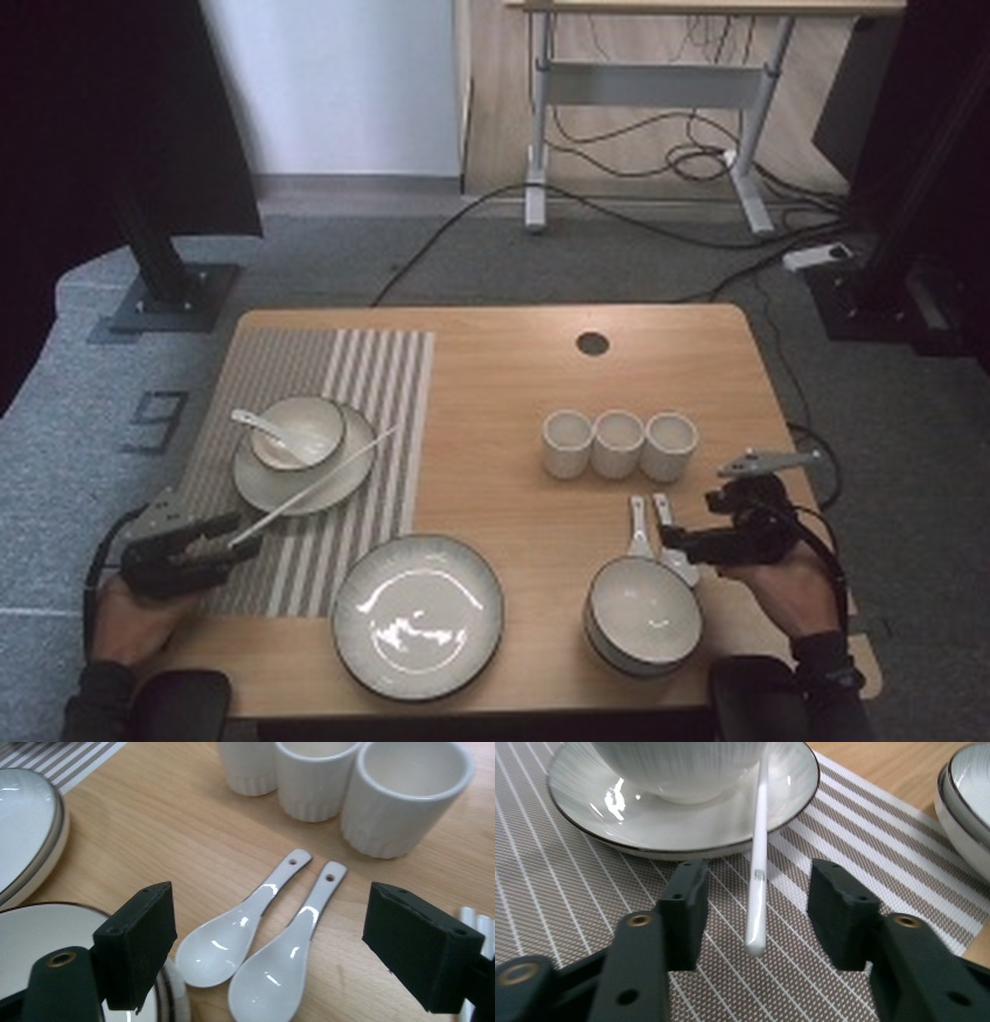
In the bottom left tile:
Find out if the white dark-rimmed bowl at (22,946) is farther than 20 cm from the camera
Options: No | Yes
No
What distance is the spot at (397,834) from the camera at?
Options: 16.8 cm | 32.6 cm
16.8 cm
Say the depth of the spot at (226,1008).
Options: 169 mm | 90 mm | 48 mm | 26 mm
169 mm
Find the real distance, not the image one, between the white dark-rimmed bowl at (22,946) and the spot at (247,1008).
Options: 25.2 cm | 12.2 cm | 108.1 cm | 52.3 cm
12.2 cm
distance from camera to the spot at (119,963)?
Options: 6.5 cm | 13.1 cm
6.5 cm
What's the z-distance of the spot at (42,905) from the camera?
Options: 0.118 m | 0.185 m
0.118 m
